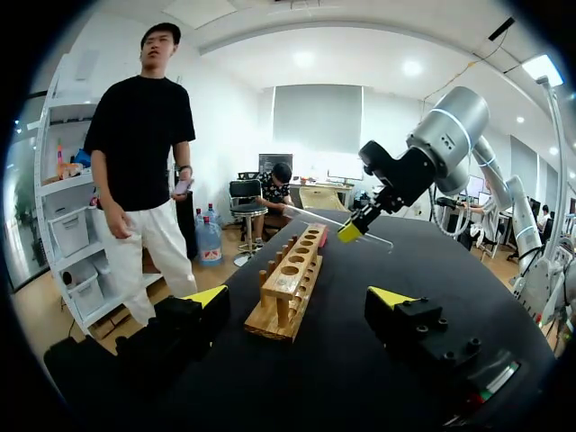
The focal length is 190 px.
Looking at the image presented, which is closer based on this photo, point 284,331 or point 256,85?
point 284,331

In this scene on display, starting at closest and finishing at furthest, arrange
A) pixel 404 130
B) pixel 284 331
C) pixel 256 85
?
pixel 284 331 < pixel 404 130 < pixel 256 85

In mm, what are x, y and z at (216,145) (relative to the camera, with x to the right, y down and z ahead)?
(-1091, -1012, 2271)

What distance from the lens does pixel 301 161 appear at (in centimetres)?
287.1

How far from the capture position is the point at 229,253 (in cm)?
202.6

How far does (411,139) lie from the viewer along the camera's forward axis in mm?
240

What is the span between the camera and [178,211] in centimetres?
154.5

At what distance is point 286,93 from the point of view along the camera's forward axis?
264.2cm

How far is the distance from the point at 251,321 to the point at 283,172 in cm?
180.9

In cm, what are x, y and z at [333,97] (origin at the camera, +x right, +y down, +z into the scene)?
(55.8, -186.6, 242.5)

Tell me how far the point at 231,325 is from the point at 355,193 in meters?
2.740

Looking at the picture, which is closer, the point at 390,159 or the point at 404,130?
the point at 390,159

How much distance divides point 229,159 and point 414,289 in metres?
2.779

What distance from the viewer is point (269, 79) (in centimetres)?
233.8

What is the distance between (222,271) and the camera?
1655mm

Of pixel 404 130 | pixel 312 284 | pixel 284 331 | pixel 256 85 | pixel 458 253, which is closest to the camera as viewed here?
pixel 284 331

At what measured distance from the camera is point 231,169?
8.726 feet

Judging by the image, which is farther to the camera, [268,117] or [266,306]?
[268,117]

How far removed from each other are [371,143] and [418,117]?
2.903 m

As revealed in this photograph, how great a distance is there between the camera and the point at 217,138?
2.248 metres

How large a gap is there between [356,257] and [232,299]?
0.311m

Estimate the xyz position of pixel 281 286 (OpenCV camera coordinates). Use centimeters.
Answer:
(-1.7, 7.2, 19.6)

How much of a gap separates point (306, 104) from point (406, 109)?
1.567 m
